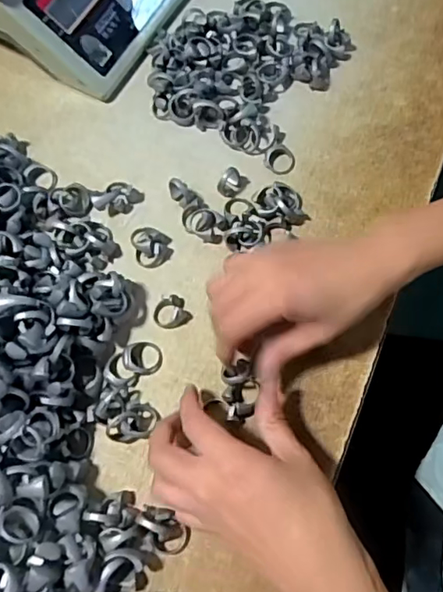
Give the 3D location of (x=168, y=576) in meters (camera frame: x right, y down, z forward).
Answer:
(-0.029, 0.171, 0.351)

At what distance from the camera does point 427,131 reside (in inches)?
16.63

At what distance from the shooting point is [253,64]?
1.493 feet

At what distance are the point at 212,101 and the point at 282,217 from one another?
0.12 m

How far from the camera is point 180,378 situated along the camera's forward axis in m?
0.39

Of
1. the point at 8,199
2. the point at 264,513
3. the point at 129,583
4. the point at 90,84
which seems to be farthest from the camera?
the point at 90,84

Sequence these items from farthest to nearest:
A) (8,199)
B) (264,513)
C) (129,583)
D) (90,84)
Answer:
1. (90,84)
2. (8,199)
3. (129,583)
4. (264,513)

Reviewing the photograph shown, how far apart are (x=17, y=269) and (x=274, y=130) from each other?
214 millimetres

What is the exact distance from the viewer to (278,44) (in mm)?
452

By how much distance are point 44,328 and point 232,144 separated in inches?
7.79

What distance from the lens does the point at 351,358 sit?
0.37m

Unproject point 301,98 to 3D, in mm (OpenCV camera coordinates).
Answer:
(70, -169, 449)

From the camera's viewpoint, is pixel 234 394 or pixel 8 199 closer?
pixel 234 394

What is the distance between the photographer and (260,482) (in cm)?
29.8

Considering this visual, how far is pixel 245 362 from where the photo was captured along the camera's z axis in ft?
1.24

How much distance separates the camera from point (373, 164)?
0.42m

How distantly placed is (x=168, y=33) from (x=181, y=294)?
0.772 feet

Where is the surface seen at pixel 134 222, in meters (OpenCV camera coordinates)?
(-0.062, -0.057, 0.425)

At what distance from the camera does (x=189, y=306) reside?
1.322ft

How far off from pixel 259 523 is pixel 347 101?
1.086 feet

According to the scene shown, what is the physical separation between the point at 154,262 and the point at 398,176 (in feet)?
0.66

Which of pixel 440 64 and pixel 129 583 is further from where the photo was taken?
pixel 440 64
